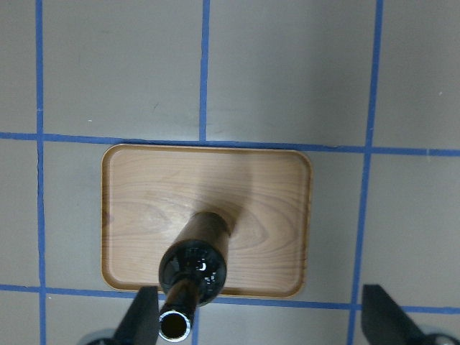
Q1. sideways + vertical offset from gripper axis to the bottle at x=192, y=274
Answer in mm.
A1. Go 52 millimeters to the left and 60 millimeters down.

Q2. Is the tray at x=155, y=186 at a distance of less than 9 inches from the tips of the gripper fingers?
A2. No

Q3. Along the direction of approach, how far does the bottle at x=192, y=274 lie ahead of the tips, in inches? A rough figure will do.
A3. 6 inches forward.

